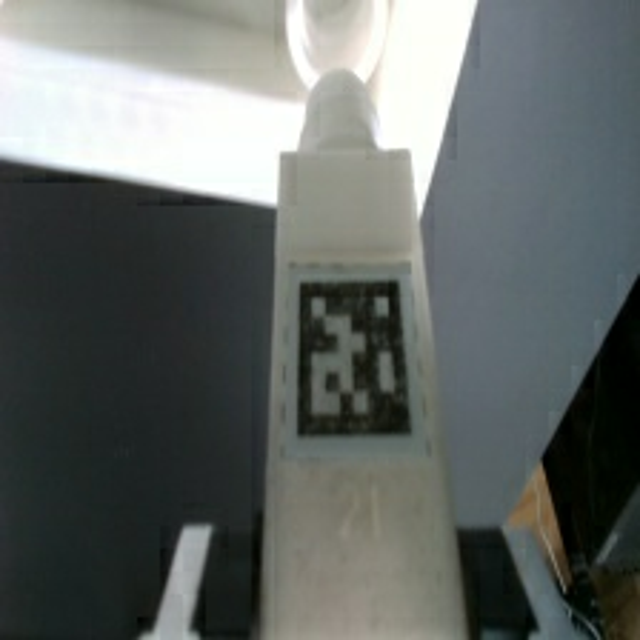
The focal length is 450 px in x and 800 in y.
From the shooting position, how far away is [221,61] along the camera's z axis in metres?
0.160

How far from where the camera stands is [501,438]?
307mm

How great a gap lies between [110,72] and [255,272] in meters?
0.092

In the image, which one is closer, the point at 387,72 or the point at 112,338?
the point at 387,72

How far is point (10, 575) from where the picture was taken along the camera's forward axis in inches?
12.98

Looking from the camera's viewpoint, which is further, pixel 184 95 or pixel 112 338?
pixel 112 338

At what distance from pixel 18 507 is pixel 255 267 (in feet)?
0.648

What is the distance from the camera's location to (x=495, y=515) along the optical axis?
349mm

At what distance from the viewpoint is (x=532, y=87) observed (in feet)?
0.645

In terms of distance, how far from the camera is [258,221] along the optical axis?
0.706 feet

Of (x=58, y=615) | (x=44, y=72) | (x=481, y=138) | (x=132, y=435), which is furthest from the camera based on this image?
(x=58, y=615)

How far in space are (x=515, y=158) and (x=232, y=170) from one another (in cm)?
13.1

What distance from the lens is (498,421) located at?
298 millimetres

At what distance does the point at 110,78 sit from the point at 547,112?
17.8 cm

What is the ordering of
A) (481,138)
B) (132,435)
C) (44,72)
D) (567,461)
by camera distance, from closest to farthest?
(44,72) < (481,138) < (132,435) < (567,461)

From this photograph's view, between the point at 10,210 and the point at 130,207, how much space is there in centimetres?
5.2

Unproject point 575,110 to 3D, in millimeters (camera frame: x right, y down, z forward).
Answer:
(112, -52, 203)

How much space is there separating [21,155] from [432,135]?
5.77 inches

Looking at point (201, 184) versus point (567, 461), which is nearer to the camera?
point (201, 184)

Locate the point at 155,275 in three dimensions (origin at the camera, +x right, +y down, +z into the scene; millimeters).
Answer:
(-83, -11, 223)

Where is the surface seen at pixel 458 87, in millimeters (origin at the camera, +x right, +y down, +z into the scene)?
(57, -55, 194)

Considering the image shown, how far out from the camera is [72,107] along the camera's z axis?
15.2 centimetres

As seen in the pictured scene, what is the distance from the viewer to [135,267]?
22.0 cm
